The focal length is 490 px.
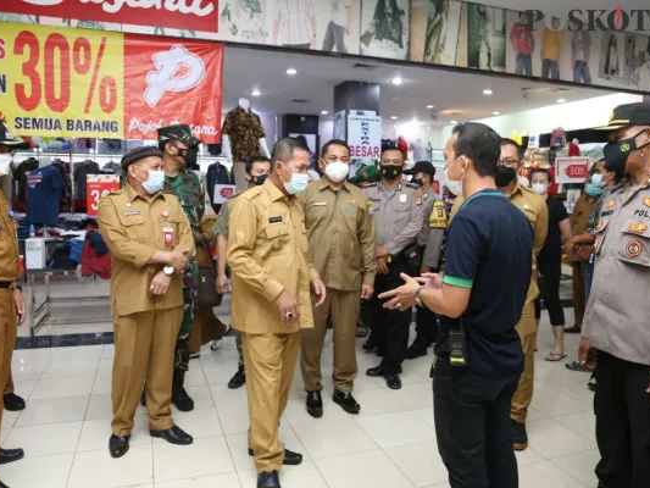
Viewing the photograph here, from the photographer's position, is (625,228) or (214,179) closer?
(625,228)

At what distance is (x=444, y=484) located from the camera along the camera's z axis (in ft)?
8.19

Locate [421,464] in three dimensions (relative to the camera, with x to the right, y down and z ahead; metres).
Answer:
(0.52, 1.19, 2.69)

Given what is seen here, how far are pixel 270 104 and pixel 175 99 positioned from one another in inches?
275

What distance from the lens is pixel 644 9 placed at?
5.18m

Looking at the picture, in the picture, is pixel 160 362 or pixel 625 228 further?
pixel 160 362

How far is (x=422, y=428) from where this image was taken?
3095mm

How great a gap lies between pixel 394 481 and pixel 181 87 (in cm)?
340

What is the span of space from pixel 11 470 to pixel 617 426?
294 centimetres

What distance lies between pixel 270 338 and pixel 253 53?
4.66 metres

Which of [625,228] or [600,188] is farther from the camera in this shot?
[600,188]

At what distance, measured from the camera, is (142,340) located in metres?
2.66

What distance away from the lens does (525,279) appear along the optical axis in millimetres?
1726

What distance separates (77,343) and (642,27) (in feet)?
22.5

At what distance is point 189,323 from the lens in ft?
10.7

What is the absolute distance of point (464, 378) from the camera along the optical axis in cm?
170

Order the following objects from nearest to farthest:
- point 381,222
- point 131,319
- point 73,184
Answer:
point 131,319 < point 381,222 < point 73,184

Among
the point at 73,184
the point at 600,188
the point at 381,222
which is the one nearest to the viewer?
the point at 381,222

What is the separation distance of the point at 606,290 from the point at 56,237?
563 cm

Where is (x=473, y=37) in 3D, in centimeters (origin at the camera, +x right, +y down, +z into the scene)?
(156, -217, 524)

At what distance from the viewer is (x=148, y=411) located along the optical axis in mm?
2843

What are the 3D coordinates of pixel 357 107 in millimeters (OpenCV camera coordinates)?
(527, -2191, 7979)

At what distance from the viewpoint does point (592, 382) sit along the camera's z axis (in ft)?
12.7
